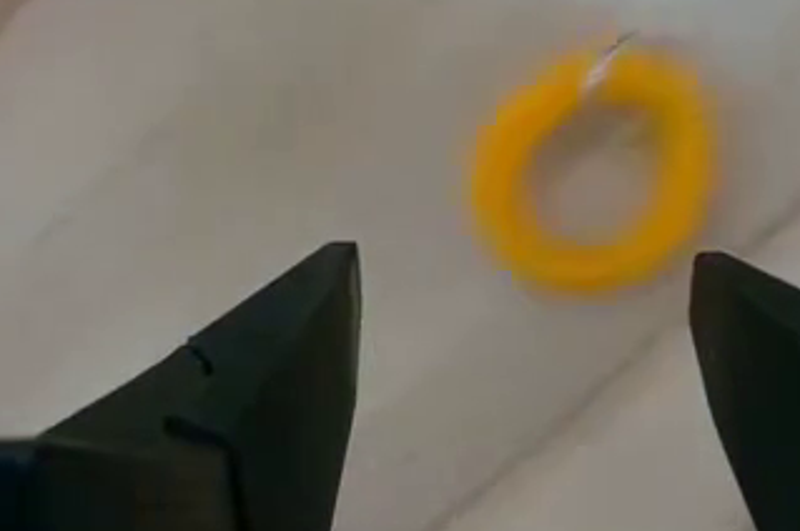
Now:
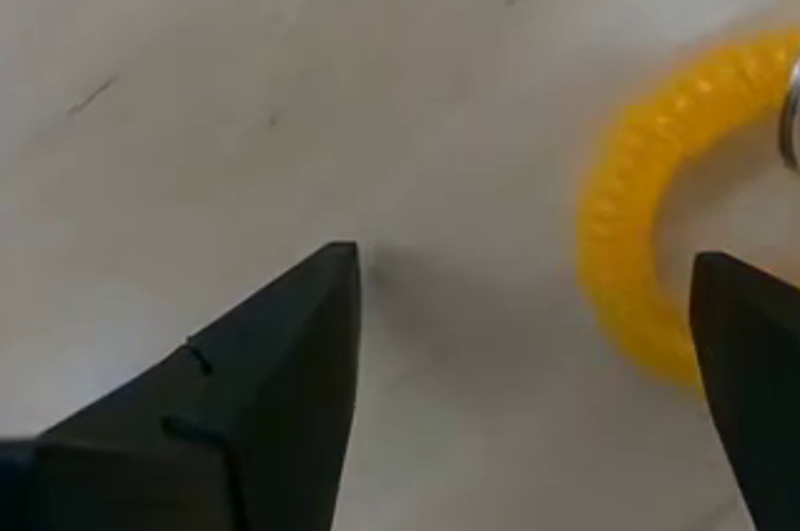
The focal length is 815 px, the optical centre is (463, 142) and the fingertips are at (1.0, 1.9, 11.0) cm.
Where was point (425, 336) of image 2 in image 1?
[382, 272]
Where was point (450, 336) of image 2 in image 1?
[398, 274]
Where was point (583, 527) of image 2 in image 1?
[504, 406]
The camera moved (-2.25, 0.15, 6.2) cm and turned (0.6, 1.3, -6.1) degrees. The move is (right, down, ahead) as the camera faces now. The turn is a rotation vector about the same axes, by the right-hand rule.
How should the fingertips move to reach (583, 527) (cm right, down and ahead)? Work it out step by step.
Same point in image 1: (504, 406)
Lens distortion: small
Corrected for the turn = (504, 406) rotated by (-0.6, -1.3, 6.1) degrees = (457, 417)
Parallax in x = 457 - 583 = -126 px
Pixels from centre = 457 - 463 = -6 px
Depth = (focal length * move right - pixels from centre * move ahead) / parallax = (815 * (-2.25) - (-6) * 6.2) / (-126) = (-1833.75 - (-37.2)) / (-126) = -1796.55 / (-126) = 14.3 cm
Right of the camera = (x - centre x) * depth / focal length = (583 - 463) * 14.3 / 815 = 2.1 cm
Down from the camera = (y - centre y) * depth / focal length = (527 - 142) * 14.3 / 815 = 6.8 cm
Offset = (right, down, depth) - fingertips = (2.1, 6.8, 14.3) - (1.0, 1.9, 11.0) = (1.1, 4.9, 3.3) cm
Would closing now pinch that exact spot? no
